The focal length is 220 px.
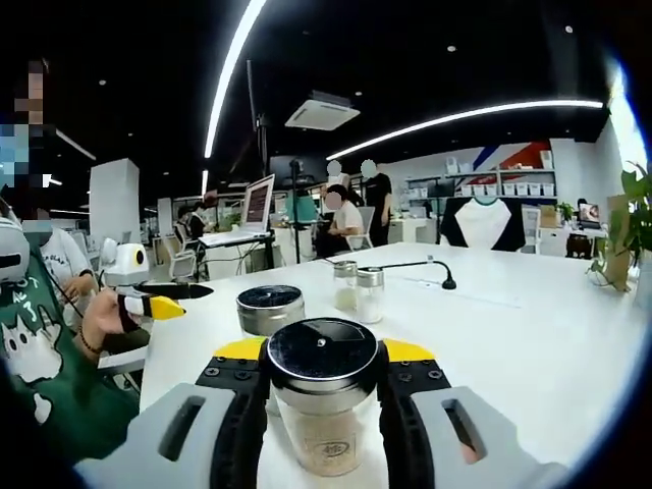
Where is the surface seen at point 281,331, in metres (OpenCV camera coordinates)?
(-0.021, 0.044, 0.101)

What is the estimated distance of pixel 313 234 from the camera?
2.580 metres

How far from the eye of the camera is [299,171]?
6.805 ft

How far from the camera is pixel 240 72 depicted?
177.4 cm

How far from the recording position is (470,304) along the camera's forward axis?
0.338 m

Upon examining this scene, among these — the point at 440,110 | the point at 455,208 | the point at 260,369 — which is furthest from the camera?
the point at 440,110

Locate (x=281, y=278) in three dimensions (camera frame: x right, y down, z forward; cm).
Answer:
(-12.4, 10.2, 62.9)

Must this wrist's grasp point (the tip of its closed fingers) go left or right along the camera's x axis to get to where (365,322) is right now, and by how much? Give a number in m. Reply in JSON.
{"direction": "right", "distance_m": 0.057}

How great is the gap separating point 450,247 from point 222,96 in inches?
105.53

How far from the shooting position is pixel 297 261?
210.5 centimetres

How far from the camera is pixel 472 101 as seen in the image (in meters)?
2.289

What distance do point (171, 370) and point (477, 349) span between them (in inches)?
16.04

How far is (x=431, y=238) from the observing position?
375.3 cm

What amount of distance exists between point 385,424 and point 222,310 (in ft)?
1.407

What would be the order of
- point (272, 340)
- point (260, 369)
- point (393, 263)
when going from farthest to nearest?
point (393, 263) → point (272, 340) → point (260, 369)

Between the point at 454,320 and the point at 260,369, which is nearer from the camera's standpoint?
the point at 260,369

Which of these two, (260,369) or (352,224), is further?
(352,224)

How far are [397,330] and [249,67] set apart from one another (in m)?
0.977

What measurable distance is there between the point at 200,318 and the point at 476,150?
18.038 ft

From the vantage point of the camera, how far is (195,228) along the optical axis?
3.058 m

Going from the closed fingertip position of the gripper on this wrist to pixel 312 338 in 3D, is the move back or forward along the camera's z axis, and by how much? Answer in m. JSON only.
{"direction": "back", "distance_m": 0.032}

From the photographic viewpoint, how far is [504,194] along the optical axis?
3.178m

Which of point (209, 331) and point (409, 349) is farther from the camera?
point (209, 331)

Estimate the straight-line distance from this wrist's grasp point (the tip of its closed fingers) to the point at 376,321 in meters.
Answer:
0.229

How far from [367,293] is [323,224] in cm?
226.0

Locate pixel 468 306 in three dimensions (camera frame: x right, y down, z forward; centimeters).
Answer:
(27.8, 11.9, 33.4)

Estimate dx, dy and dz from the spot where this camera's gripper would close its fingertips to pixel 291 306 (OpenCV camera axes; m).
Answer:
(-0.034, -0.011, 0.021)
